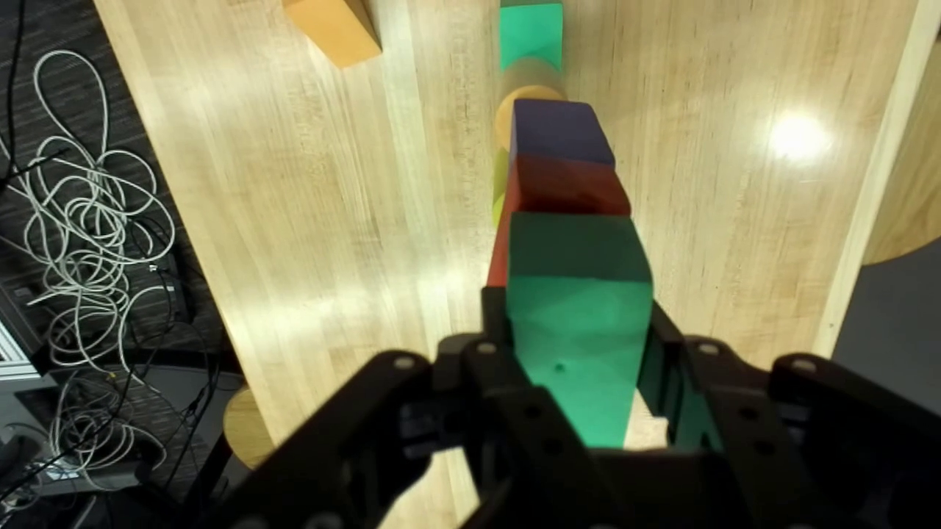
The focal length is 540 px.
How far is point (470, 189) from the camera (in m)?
0.455
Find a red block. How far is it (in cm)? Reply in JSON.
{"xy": [553, 186], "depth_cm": 17.6}
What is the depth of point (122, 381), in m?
1.743
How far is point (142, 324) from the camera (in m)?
1.699
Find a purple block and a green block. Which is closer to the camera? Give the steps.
Purple block: pixel (556, 127), depth ≈ 22.3 cm
Green block: pixel (531, 23), depth ≈ 31.4 cm
Compare the depths: 22.3 < 31.4
Closer: purple block
